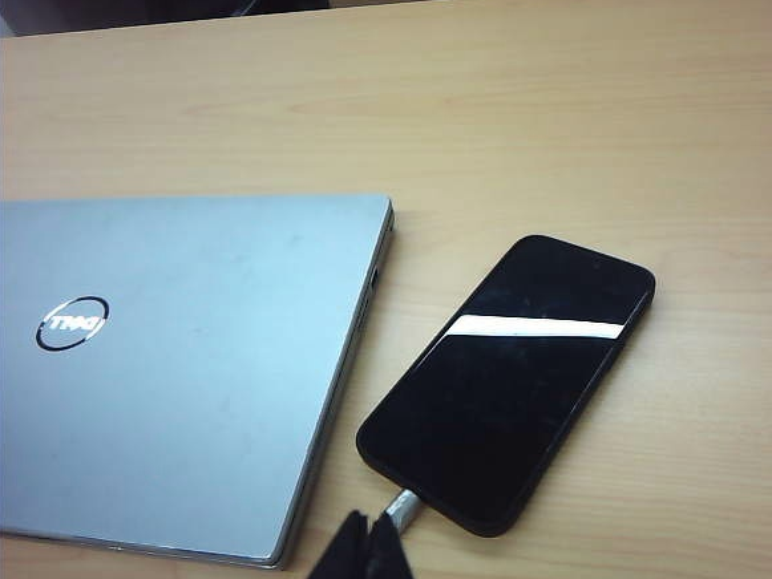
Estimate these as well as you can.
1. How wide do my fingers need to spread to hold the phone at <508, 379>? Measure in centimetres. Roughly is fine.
8 centimetres
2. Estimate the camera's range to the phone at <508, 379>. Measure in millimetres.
281 millimetres
